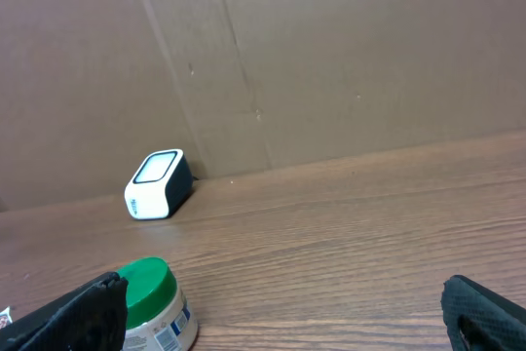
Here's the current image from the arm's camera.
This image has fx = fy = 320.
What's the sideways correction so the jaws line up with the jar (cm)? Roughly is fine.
Left 11 centimeters
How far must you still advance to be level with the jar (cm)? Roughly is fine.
12 centimeters
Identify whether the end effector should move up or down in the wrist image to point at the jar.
Down
